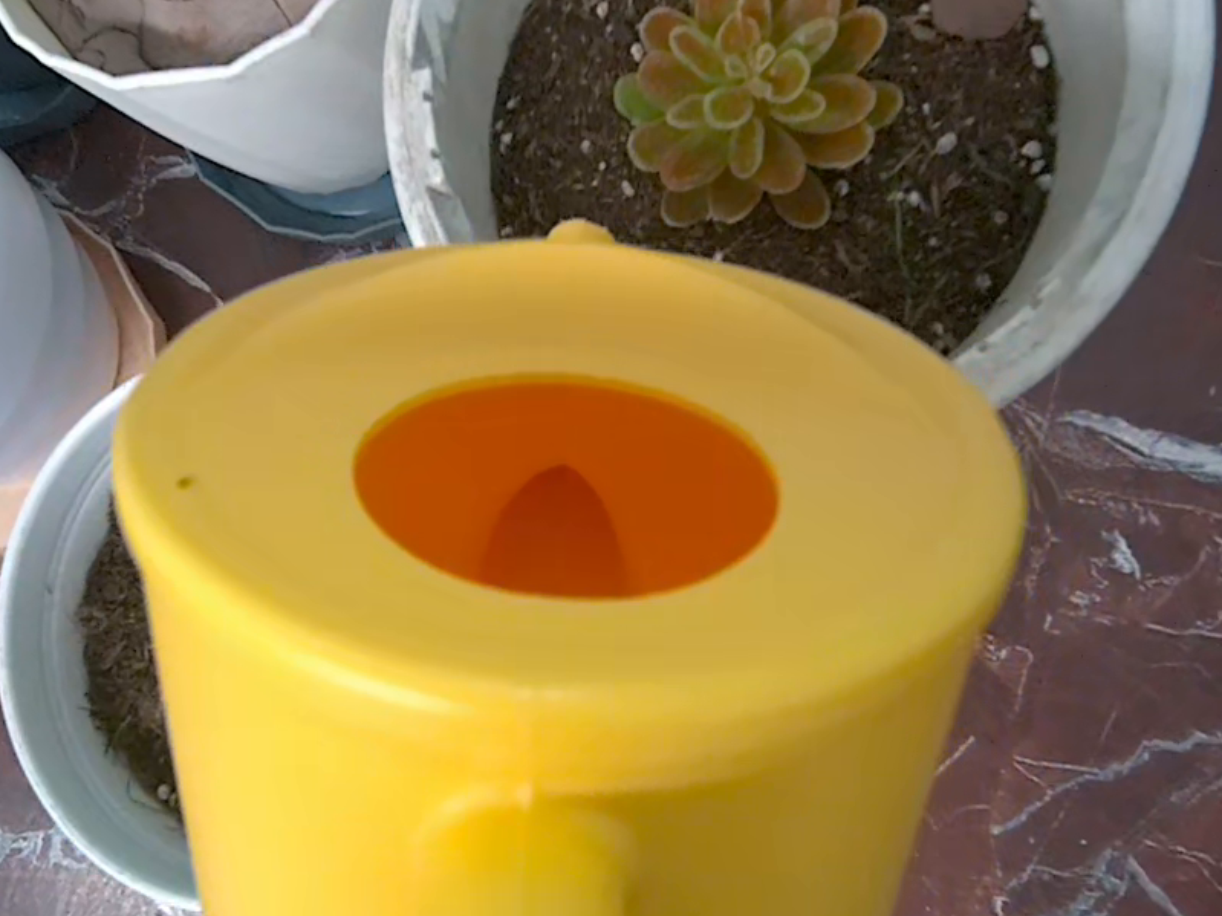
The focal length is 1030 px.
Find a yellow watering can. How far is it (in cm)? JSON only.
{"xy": [705, 477], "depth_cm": 11.0}
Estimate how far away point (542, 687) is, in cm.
7.4
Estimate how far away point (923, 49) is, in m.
0.248
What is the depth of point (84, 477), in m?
0.281
